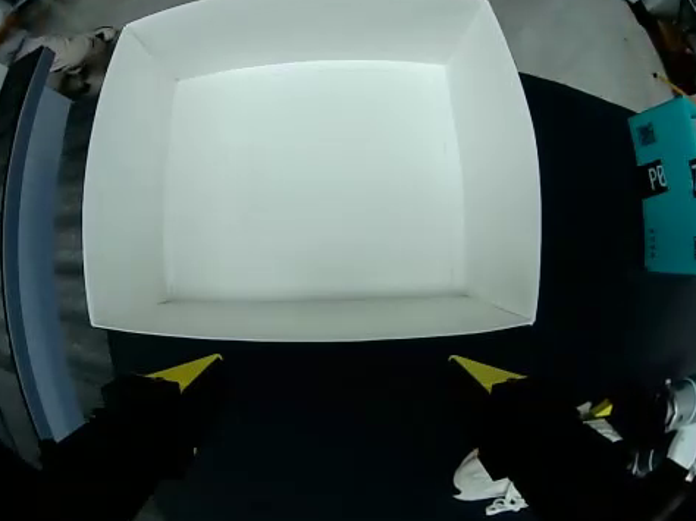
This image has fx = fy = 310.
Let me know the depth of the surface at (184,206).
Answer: Approx. 33.5 cm.
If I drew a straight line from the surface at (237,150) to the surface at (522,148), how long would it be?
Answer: Approx. 30.3 cm.
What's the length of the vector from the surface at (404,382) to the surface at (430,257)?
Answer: Approx. 15.5 cm.
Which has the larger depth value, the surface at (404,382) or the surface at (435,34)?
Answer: The surface at (404,382).
